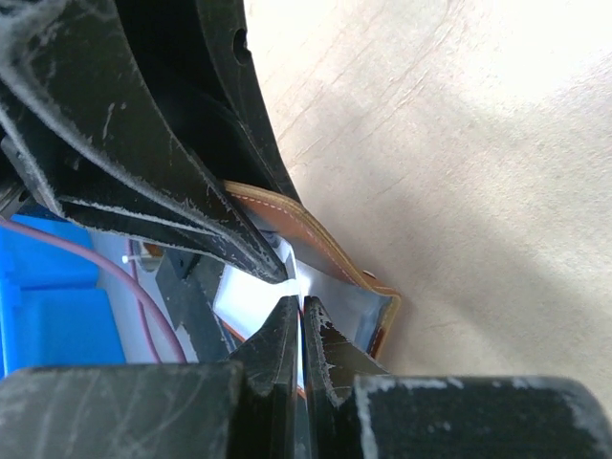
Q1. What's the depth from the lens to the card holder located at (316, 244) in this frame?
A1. 138 millimeters

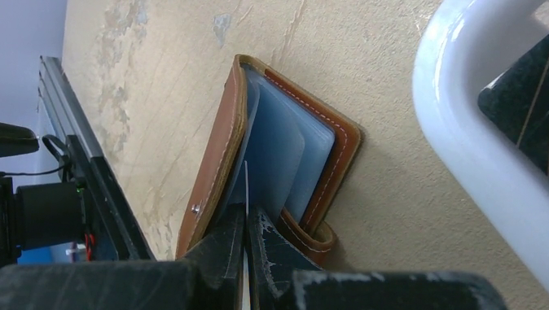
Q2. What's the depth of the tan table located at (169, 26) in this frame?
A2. 230 millimeters

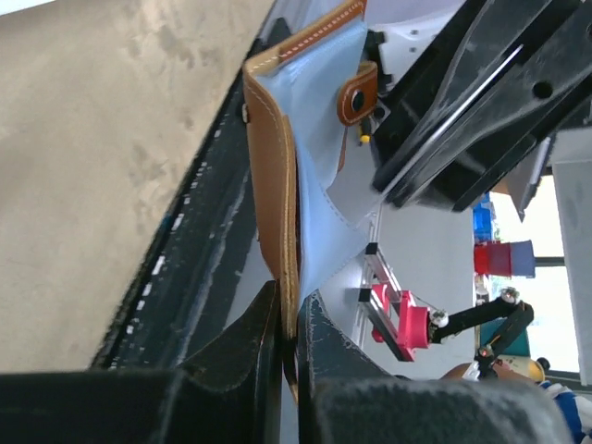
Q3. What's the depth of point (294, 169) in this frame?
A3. 112 millimeters

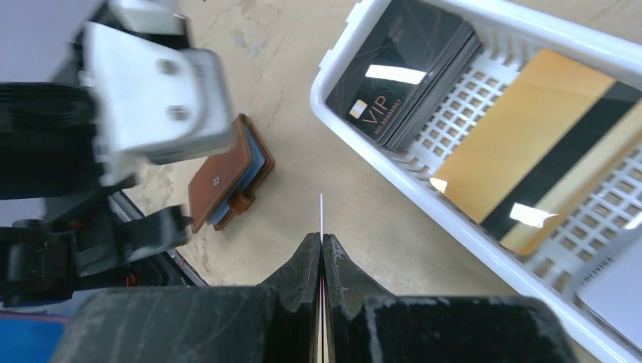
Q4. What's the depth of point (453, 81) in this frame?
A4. 205 millimeters

